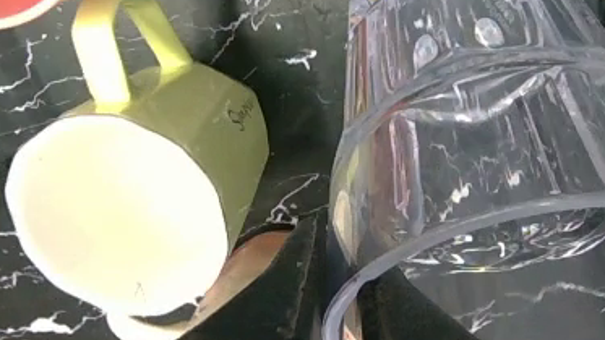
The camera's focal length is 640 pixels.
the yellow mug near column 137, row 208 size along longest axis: 0.11 m
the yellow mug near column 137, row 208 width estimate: 0.08 m
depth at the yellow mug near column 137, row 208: 0.23 m
